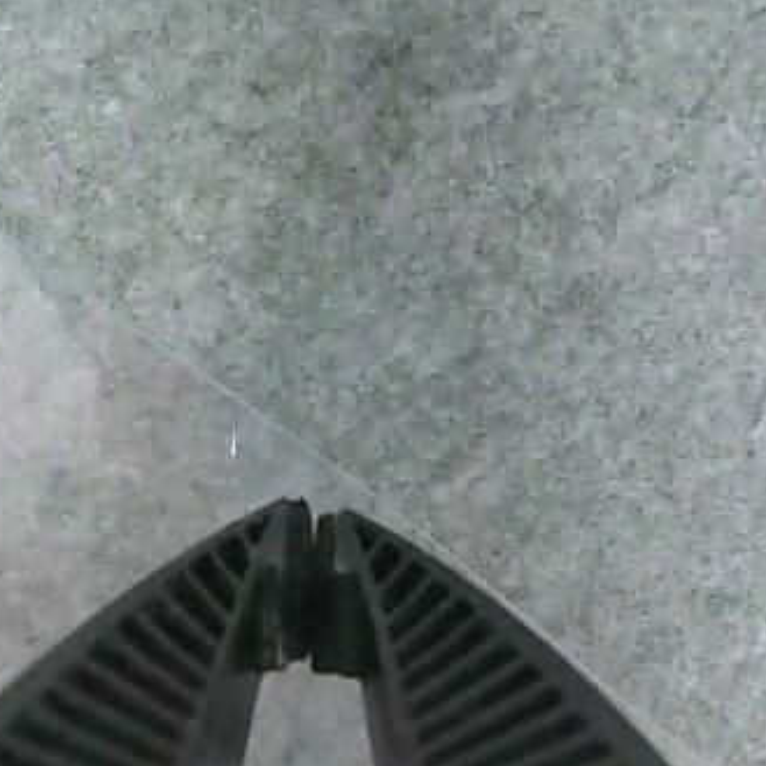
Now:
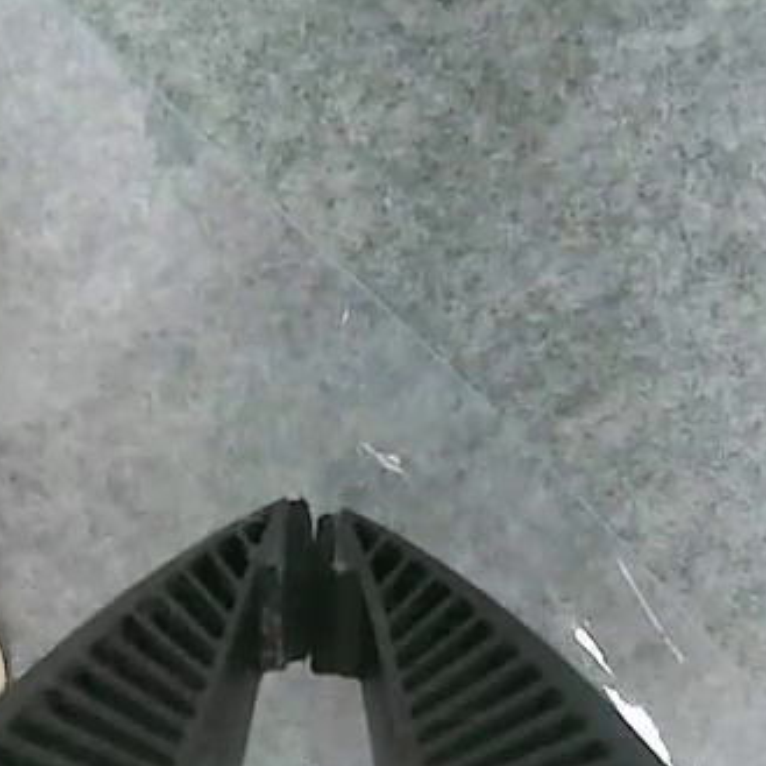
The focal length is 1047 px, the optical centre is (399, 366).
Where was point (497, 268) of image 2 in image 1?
[350, 345]
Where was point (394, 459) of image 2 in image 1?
hidden
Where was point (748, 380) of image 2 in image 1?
[615, 420]
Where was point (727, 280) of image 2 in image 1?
[578, 324]
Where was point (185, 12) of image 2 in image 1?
[13, 140]
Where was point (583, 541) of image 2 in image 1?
hidden
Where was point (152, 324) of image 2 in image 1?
[19, 449]
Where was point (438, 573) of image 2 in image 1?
on the gripper
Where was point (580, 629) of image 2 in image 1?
hidden
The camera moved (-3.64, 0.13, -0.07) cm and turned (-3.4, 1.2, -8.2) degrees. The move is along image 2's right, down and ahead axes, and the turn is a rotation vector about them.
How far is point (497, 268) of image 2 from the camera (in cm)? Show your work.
Match in image 1: (350, 345)
Lens distortion: small
Corrected for the turn = (350, 345) rotated by (3.4, -1.2, 8.2) degrees = (336, 274)
Parallax in x = 336 - 497 = -161 px
Pixels from centre = 336 - 399 = -63 px
Depth = (focal length · move right - pixels from centre · move ahead) / parallax = (1047 · (-3.64) - (-63) · (-0.07)) / (-161) = (-3811.08 - 4.41) / (-161) = -3815.49 / (-161) = 23.7 cm
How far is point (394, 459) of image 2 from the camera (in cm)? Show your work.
Match in image 1: hidden, so can't triangulate
Estimated depth ≈ 24.0 cm
